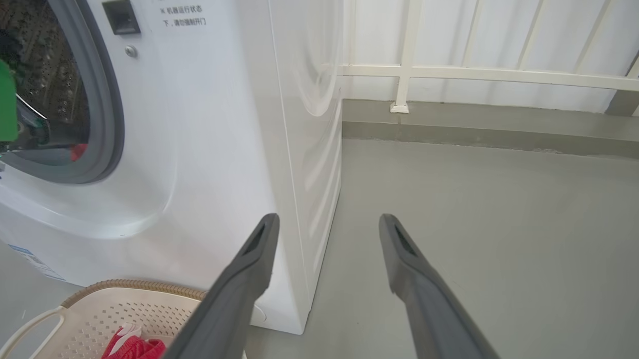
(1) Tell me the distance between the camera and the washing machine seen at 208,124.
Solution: That's 19.7 centimetres.
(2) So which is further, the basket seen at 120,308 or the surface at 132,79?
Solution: My answer is the basket seen at 120,308.
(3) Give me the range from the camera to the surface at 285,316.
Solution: Close to 37.0 centimetres.
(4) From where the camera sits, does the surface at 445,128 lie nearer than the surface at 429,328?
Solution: no
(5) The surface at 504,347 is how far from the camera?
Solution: It's about 38.7 centimetres away.
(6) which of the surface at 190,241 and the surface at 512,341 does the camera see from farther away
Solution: The surface at 512,341 is more distant.
